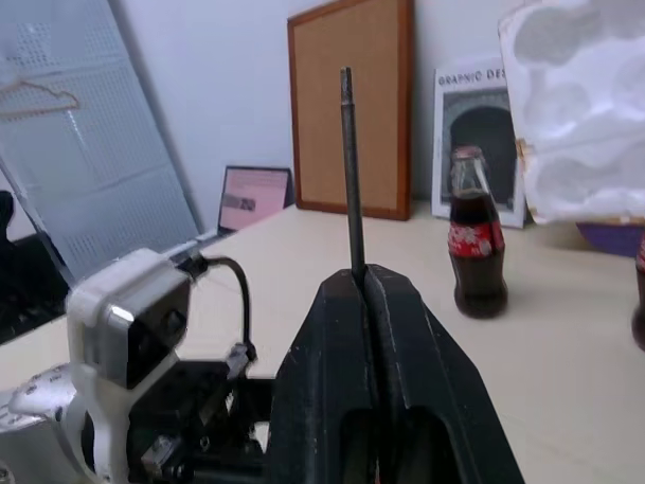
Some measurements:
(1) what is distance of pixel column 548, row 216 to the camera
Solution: 50.0 cm.
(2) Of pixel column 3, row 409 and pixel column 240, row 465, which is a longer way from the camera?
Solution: Pixel column 3, row 409.
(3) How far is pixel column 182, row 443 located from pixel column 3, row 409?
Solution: 11.4 cm.
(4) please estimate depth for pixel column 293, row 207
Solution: 91.9 cm.
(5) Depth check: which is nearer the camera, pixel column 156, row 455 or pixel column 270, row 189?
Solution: Pixel column 156, row 455.
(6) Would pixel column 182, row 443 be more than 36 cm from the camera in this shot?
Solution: No.
